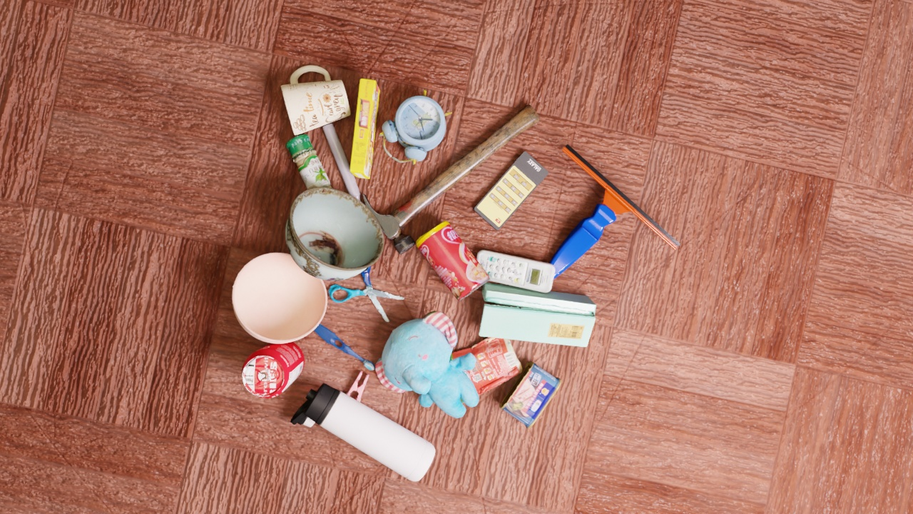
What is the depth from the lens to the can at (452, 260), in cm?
108.1
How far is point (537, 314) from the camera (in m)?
1.056
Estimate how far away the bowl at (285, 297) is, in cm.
106.1
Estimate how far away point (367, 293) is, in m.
1.102
